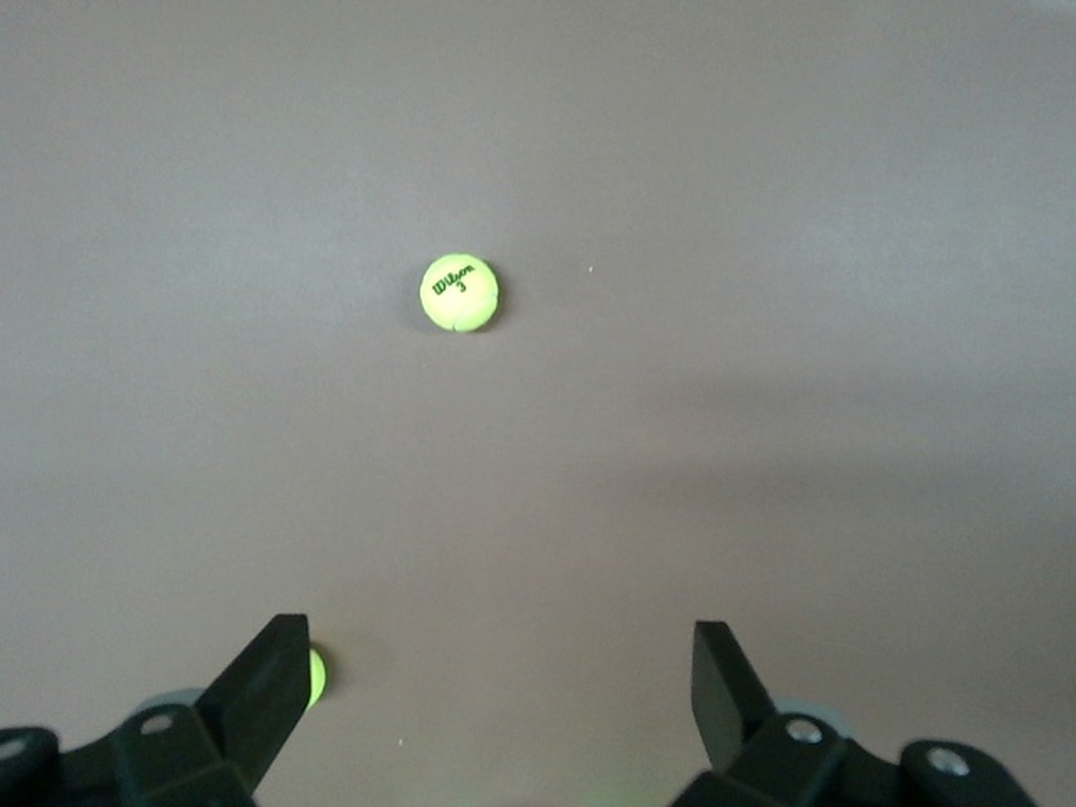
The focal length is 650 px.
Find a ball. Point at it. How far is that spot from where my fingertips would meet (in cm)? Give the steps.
Where the fingertips would meet: pixel (502, 657), depth ≈ 16.4 cm
Ball: pixel (458, 293), depth ≈ 56.6 cm
Ahead = object depth - fingertip depth = 56.6 - 16.4 = 40.2 cm
Right of the fingertips ≈ -6.4 cm
Down from the fingertips ≈ -16.4 cm
Distance = √(ahead² + right² + down²) = √(40.2² + (-6.4)² + (-16.4)²) = 43.9 cm
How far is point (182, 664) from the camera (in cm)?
68.6
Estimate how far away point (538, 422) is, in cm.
64.2
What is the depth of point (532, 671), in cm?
68.1
